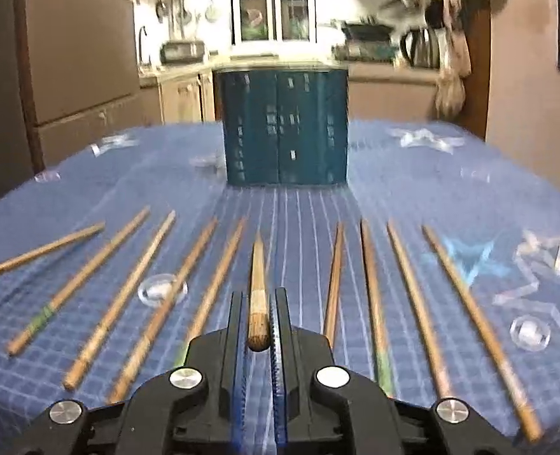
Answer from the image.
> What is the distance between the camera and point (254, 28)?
3.288 metres
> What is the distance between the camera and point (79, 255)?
0.318 metres
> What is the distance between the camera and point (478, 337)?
0.214 metres
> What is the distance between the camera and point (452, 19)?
1.288 metres
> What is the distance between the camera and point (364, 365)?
0.203 metres
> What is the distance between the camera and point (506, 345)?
0.204 metres
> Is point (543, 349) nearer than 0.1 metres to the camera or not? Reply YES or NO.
NO
